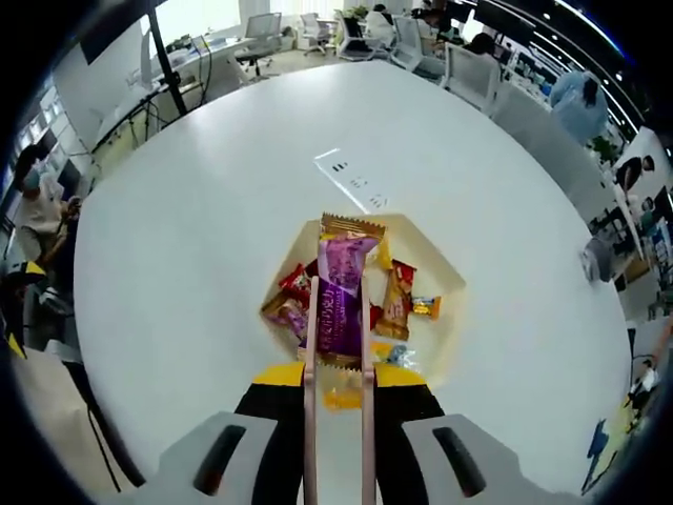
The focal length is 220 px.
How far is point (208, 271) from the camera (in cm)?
24.1
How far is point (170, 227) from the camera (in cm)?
26.3
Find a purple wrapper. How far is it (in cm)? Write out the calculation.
Position in the image: (342, 257)
Opposite edges: (319, 249), (364, 267)
Size in pixels = √((364 - 319)² + (267 - 249)²) = 48 px
Real size ≈ 2.6 cm
Distance from the camera = focal length × real size / size in pixels = 220 × 2.6 / 48 = 11.9 cm
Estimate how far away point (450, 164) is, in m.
0.348
